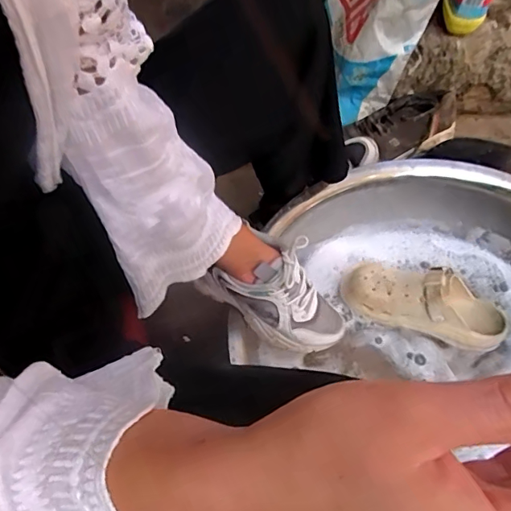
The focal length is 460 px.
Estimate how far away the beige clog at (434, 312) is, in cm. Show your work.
Opposite edges: (343, 277), (508, 326)
True span ≈ 27.1 cm
Span in pixels = √((508 - 343)² + (326 - 277)²) = 172 px
Depth = focal length · true span / span in pixels = 460 · 27.1 / 172 = 72.5 cm
